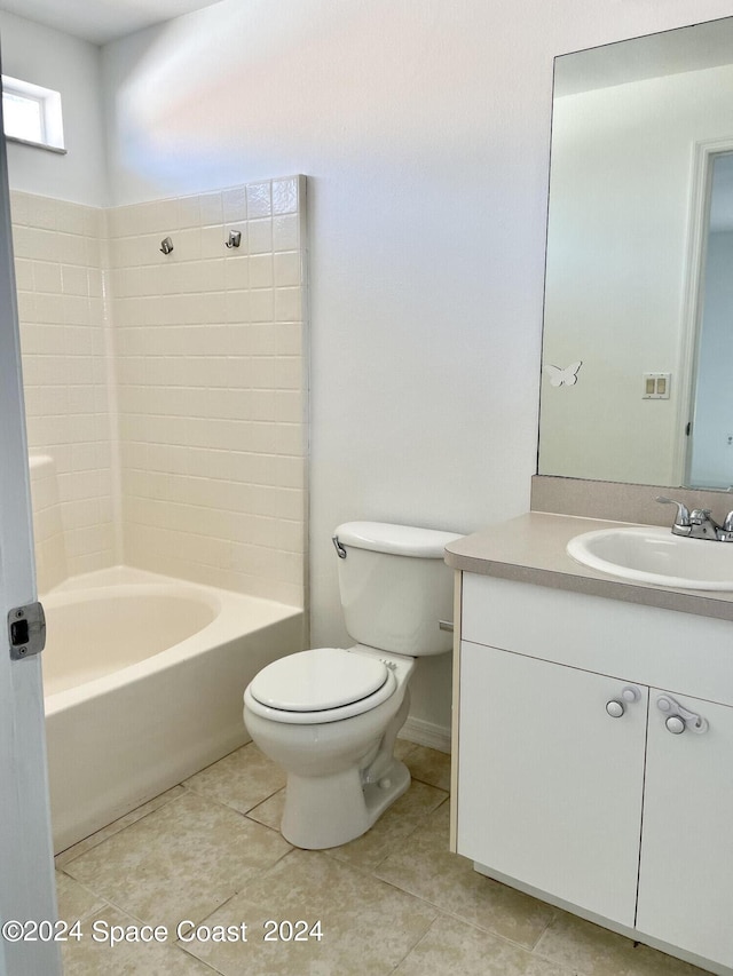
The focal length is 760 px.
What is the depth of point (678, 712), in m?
1.46
